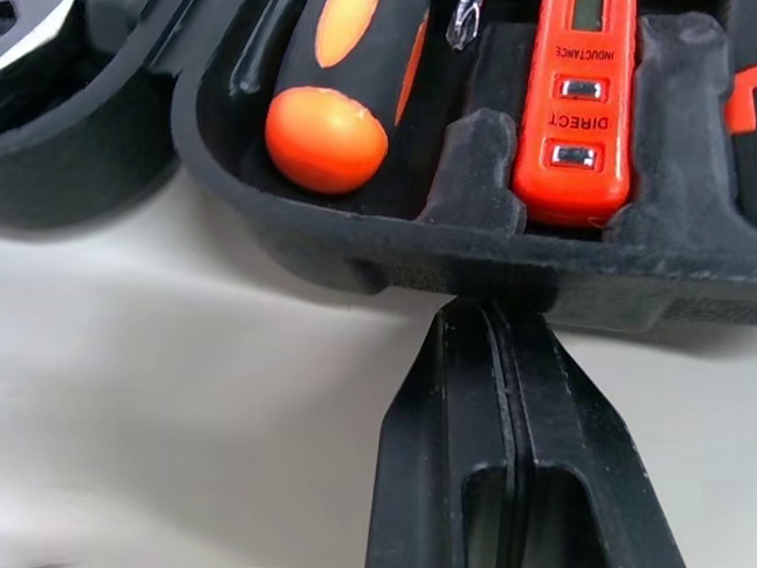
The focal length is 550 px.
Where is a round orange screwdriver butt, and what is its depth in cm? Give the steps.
Position in the image: (325, 139)
Opposite edges: (267, 112), (378, 168)
Size in pixels = √((378 − 267)² + (168 − 112)²) = 124 px
Real size ≈ 2.2 cm
Depth = focal length × real size ÷ size in pixels = 550 × 2.2 ÷ 124 = 9.8 cm
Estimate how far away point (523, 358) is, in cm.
7.1
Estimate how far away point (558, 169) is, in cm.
8.7
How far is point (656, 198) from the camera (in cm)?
8.5
